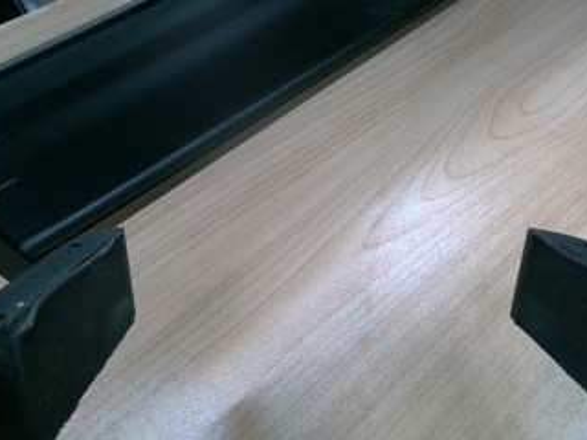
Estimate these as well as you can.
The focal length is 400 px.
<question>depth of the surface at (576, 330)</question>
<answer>Looks like 76mm.</answer>
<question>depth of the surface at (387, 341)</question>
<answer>Looks like 155mm.</answer>
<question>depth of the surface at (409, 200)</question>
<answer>Looks like 200mm.</answer>
